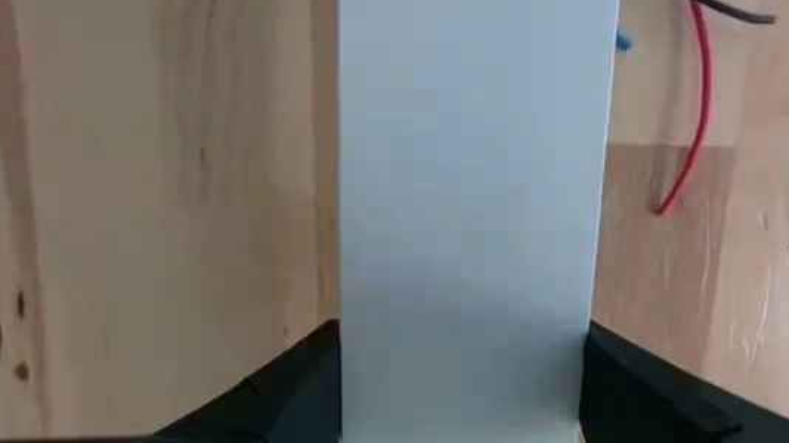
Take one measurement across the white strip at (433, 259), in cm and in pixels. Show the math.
True size ≈ 4.5 cm
Edge pixels: (342, 259), (593, 259)
Size in pixels = 593 − 342 = 251 px
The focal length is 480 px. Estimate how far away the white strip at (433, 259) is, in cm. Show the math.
Depth = focal length × true size ÷ size in pixels = 480 × 4.5 ÷ 251 = 8.6 cm
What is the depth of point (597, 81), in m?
0.080
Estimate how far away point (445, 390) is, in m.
0.089
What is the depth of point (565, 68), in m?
0.080
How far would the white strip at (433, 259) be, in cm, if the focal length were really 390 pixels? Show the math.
Depth = focal length × true size ÷ size in pixels = 390 × 4.5 ÷ 251 = 7.0 cm
